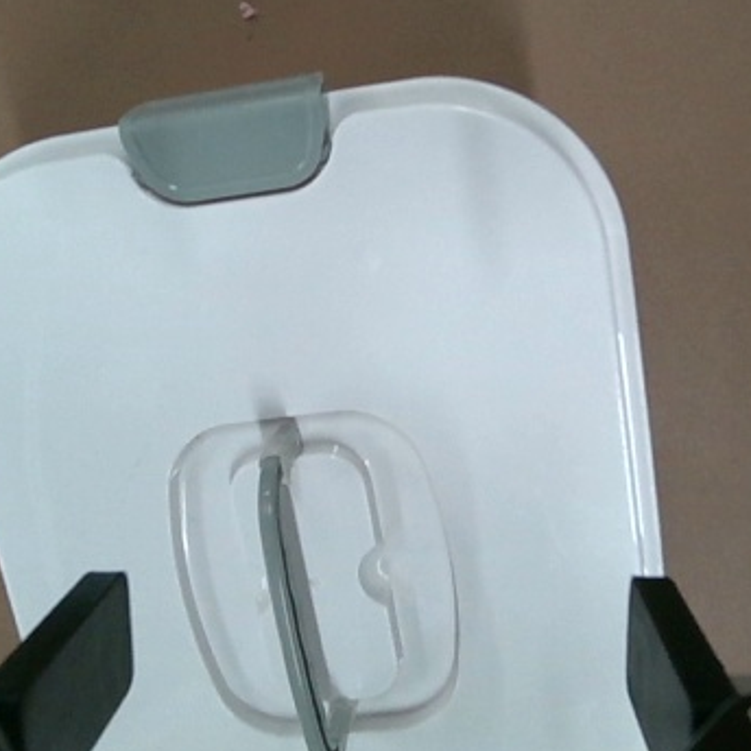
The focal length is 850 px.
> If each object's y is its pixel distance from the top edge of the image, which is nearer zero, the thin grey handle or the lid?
the lid
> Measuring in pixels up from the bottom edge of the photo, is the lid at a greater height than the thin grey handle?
yes
